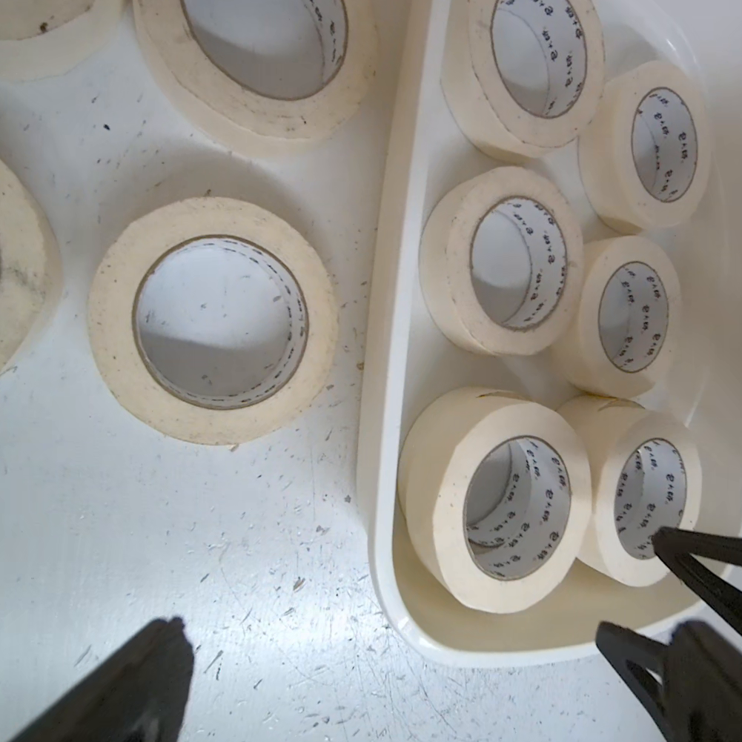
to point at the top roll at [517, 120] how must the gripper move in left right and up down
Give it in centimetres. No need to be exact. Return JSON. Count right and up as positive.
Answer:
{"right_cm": 6, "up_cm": 8}
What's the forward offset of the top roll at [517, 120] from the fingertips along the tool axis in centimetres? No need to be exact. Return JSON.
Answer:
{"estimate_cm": 28}
